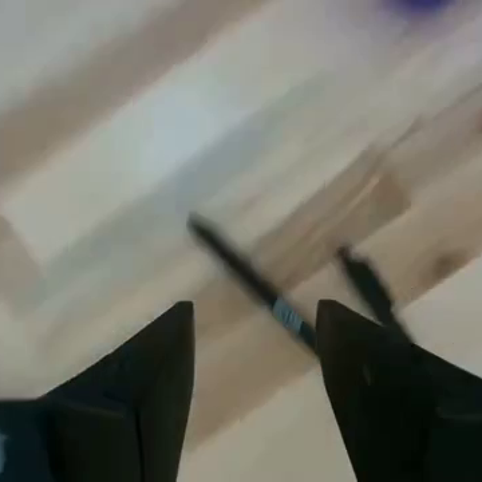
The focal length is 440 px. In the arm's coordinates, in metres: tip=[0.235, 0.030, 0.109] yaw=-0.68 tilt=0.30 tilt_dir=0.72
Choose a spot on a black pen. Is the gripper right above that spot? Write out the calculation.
Black pen: at (252, 284)
Where the gripper would land: (229, 269)
Error right in the image ~ 0.012 m
Error up in the image ~ -0.008 m
Image right, in the arm's axes = (cos(yaw), sin(yaw)) = (cos(-0.68), sin(-0.68)) = (0.778, -0.629)
Image up, in the arm's axes = (-sin(yaw), cos(yaw)) = (0.629, 0.778)
Move = error right * image right + error up * image up = 0.012 * (0.778, -0.629) + (-0.008) * (0.629, 0.778) = (0.004, -0.014) m
Goal = tip + move = (0.235, 0.030) + (0.004, -0.014) = (0.239, 0.016) m
Length of the move = sqrt(0.004**2 + (-0.014)**2) = 0.015 m
Lined up (within 0.02 m)? 0.015 < 0.02, so yes
